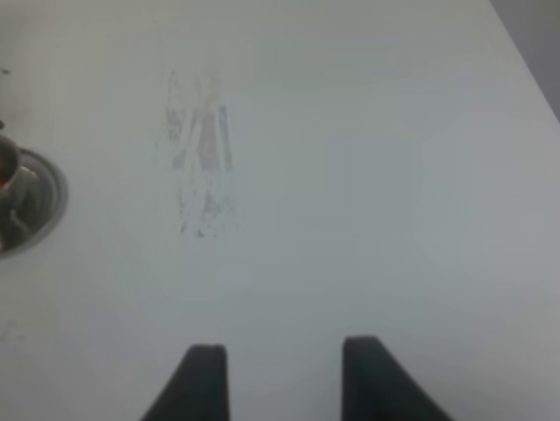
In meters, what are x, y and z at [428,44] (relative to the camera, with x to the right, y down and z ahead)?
(0.125, -0.140, 0.586)

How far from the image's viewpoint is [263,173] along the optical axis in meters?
0.49

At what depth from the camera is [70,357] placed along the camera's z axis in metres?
0.39

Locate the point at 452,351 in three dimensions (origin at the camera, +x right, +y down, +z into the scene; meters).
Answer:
(0.100, 0.082, 0.409)

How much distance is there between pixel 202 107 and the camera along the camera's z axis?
0.53 metres

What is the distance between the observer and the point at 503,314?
42.6cm

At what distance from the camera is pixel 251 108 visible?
52.9cm

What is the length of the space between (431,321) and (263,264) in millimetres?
107

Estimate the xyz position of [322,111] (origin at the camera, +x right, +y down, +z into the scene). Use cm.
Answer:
(3.3, -7.6, 53.1)

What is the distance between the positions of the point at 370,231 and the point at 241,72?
181 millimetres

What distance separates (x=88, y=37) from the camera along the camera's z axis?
57.4 centimetres

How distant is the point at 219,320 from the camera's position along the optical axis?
1.355 feet

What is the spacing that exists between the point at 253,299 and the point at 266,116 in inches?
6.39

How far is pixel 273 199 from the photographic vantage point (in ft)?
1.56

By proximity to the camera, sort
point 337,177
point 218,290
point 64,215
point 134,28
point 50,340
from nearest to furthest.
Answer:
point 50,340, point 218,290, point 64,215, point 337,177, point 134,28

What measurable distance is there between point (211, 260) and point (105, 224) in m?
0.08

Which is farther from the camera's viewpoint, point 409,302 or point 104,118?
point 104,118

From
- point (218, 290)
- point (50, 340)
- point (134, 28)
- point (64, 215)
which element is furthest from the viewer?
point (134, 28)

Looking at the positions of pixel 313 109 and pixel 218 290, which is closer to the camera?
pixel 218 290

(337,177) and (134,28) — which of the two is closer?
(337,177)

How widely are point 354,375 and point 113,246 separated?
35.9cm

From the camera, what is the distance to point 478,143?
515 mm

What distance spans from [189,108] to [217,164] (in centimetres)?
6.2
